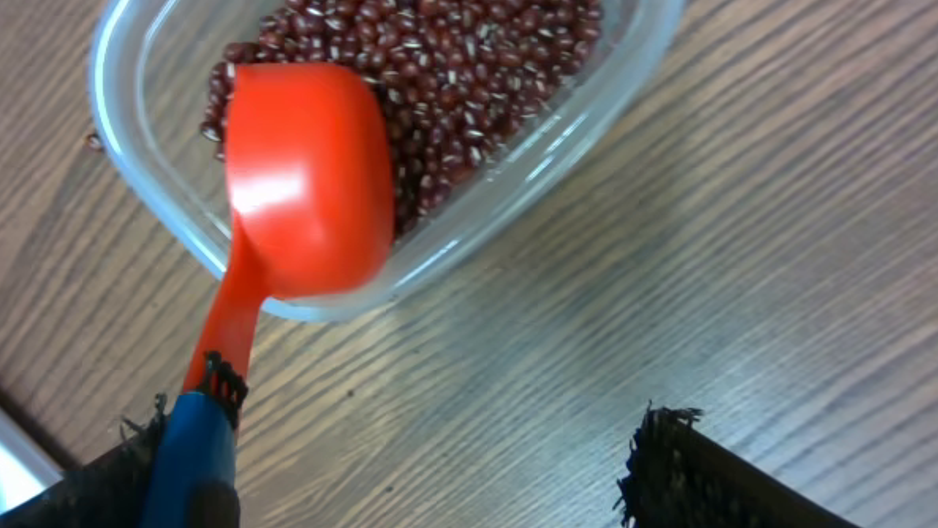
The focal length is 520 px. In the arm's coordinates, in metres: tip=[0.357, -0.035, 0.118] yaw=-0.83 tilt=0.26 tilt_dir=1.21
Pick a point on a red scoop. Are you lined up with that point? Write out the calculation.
Red scoop: pixel (307, 160)
Spot straight below the gripper: (468, 270)
Error right in the picture ≈ -0.037 m
Error up in the picture ≈ 0.049 m
Picture right, in the arm's axes = (cos(yaw), sin(yaw)) = (cos(-0.83), sin(-0.83)) = (0.675, -0.738)
Picture up, in the arm's axes = (-sin(yaw), cos(yaw)) = (0.738, 0.675)
Move = error right · picture right + error up · picture up = -0.037 · (0.675, -0.738) + 0.049 · (0.738, 0.675) = (0.011, 0.060) m
New position = tip + move = (0.357, -0.035) + (0.011, 0.060) = (0.368, 0.025) m
Distance to move = √(0.011² + 0.060²) = 0.061 m
Lined up (within 0.02 m)? 0.061 ≥ 0.02, so no
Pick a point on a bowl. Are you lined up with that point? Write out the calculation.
Bowl: pixel (185, 10)
Spot straight below the gripper: (468, 270)
Error right in the picture ≈ -0.083 m
Error up in the picture ≈ 0.092 m
Picture right, in the arm's axes = (cos(yaw), sin(yaw)) = (cos(-0.83), sin(-0.83)) = (0.675, -0.738)
Picture up, in the arm's axes = (-sin(yaw), cos(yaw)) = (0.738, 0.675)
Move = error right · picture right + error up · picture up = -0.083 · (0.675, -0.738) + 0.092 · (0.738, 0.675) = (0.012, 0.123) m
New position = tip + move = (0.357, -0.035) + (0.012, 0.123) = (0.369, 0.088) m
Distance to move = √(0.012² + 0.123²) = 0.124 m
Lined up (within 0.02 m)? 0.124 ≥ 0.02, so no
